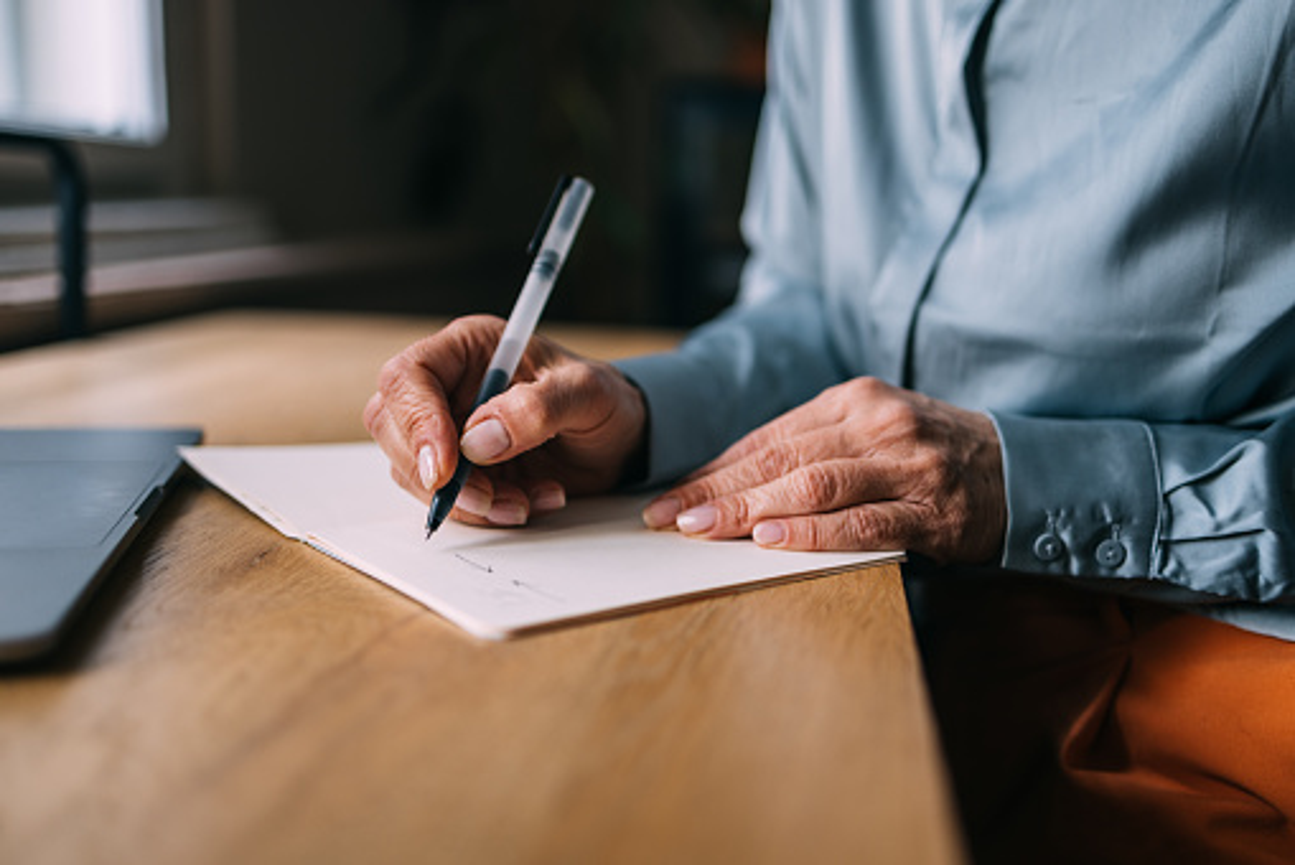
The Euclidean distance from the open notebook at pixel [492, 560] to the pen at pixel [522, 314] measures eleven centimetres.
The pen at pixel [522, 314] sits fifty-nine centimetres from the camera.
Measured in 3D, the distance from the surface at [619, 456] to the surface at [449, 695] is twenty-one centimetres.
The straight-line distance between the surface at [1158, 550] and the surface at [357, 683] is thirty-one centimetres.
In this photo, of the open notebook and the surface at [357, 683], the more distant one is the open notebook.
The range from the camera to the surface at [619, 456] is sixty-three centimetres.
